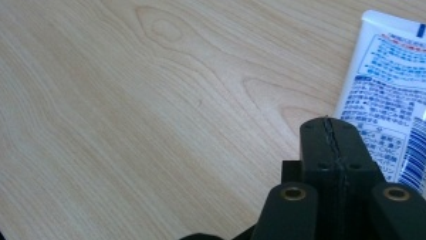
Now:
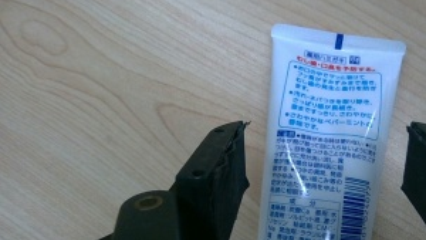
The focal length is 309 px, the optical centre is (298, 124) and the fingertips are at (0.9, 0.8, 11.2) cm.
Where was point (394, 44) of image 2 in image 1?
out of view
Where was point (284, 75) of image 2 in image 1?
[368, 42]
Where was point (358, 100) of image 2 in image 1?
out of view
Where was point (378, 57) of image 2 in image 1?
out of view
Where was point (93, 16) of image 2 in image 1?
[205, 16]
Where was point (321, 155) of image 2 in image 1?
[393, 98]
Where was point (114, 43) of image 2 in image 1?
[217, 34]
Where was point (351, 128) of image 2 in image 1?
[425, 84]
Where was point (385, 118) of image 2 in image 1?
out of view
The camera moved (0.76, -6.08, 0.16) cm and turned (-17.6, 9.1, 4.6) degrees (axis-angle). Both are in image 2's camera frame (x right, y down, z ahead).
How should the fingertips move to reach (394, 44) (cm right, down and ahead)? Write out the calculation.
In image 1: out of view, so can't triangulate
Depth ≈ 13.9 cm
Right of the camera = (x - centre x) * depth / focal length = (394 - 298) * 13.9 / 309 = 4.3 cm
Down from the camera = (y - centre y) * depth / focal length = (44 - 124) * 13.9 / 309 = -3.6 cm
From the fingertips = (right, down, depth) - fingertips = (4.3, -3.6, 13.9) - (0.9, 0.8, 11.2) = (3.4, -4.4, 2.7) cm
Between the fingers? no
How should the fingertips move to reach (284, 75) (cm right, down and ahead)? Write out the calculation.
In image 1: (368, 42)
Lens distortion: small
With the camera's turn undone = (368, 42) rotated by (17.6, -9.1, -4.6) degrees = (312, -73)
Shift in y = -73 - 75 = -148 px
Pixels from centre = -73 - 124 = -197 px
Depth = (focal length * move down - pixels from centre * move ahead) / shift = (309 * (-6.08) - (-197) * 0.16) / (-148) = (-1878.72 - (-31.52)) / (-148) = -1847.2 / (-148) = 12.5 cm
Right of the camera = (x - centre x) * depth / focal length = (284 - 298) * 12.5 / 309 = -0.6 cm
Down from the camera = (y - centre y) * depth / focal length = (75 - 124) * 12.5 / 309 = -2.0 cm
From the fingertips = (right, down, depth) - fingertips = (-0.6, -2.0, 12.5) - (0.9, 0.8, 11.2) = (-1.5, -2.8, 1.3) cm
Between the fingers? no
